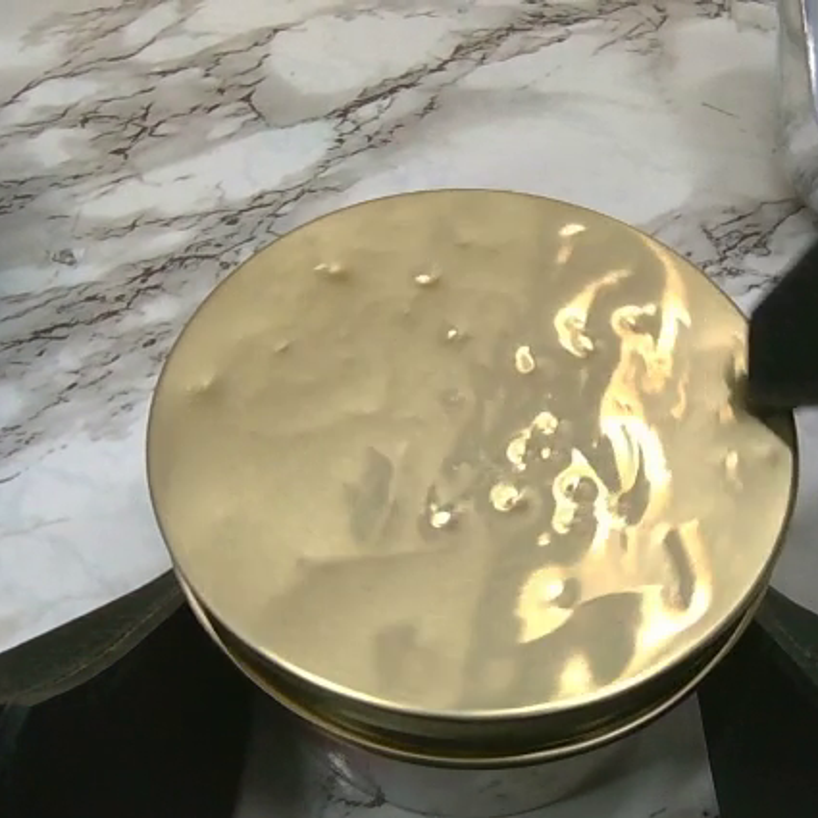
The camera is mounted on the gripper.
> Set the gripper width for the gold lid at 466,480: how wide is it (inches)? Reply in plain English.
It measures about 3.1 in.
> What is the depth value of the gold lid at 466,480 (inches)? Reply in plain English.
Around 3.6 in.
